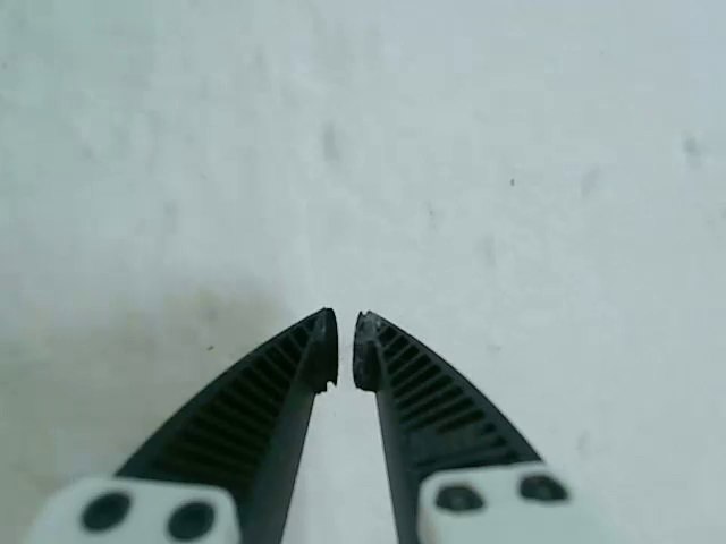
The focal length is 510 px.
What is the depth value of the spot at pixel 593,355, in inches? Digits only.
7.2
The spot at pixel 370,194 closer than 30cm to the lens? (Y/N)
Y
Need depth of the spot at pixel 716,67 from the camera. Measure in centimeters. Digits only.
22.5
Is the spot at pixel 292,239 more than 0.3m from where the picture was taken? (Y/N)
N
